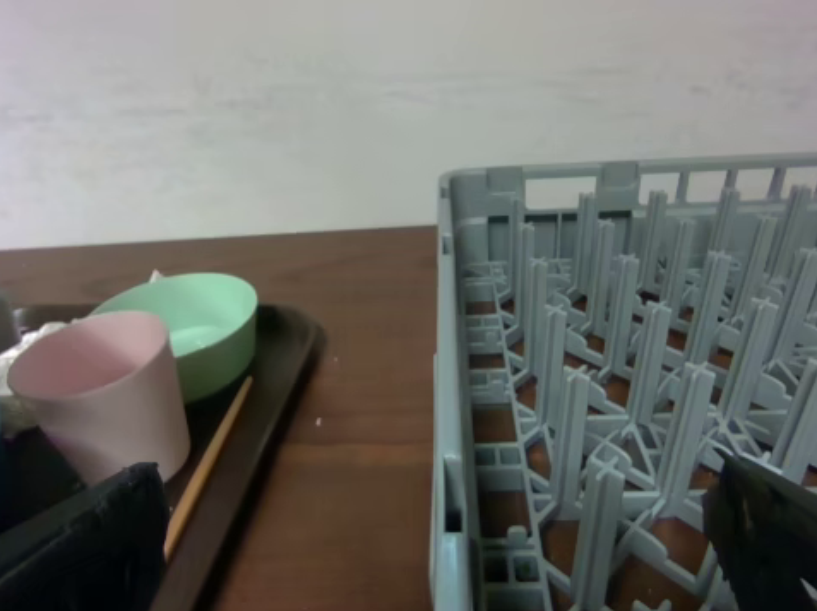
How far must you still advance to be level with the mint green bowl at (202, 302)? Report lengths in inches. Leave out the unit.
12.7
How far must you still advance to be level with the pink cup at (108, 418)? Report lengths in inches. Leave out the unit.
5.7
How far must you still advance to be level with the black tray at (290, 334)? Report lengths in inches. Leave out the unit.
12.3
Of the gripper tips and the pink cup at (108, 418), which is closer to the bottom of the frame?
the gripper tips
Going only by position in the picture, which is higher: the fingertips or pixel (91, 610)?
the fingertips
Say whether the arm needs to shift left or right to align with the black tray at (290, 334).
left
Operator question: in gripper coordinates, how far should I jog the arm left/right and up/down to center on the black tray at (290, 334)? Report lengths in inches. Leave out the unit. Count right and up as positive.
(-4.3, -5.1)
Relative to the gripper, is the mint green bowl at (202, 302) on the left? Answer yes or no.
yes
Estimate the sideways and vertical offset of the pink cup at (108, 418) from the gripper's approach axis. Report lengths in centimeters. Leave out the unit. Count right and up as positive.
(-15.3, -8.7)
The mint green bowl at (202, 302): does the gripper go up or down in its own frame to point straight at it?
down
